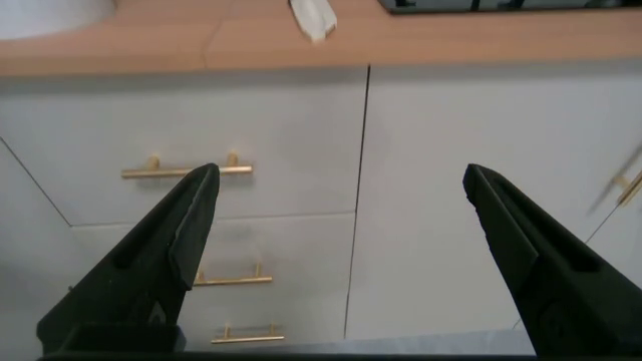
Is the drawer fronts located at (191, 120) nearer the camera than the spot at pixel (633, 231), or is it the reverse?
drawer fronts located at (191, 120)
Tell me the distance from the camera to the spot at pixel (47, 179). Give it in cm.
38.5
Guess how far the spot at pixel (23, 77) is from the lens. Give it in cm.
29.9
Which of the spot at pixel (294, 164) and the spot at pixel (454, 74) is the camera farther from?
spot at pixel (294, 164)
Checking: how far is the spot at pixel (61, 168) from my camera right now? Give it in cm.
37.6
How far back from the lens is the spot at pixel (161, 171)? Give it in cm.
36.8
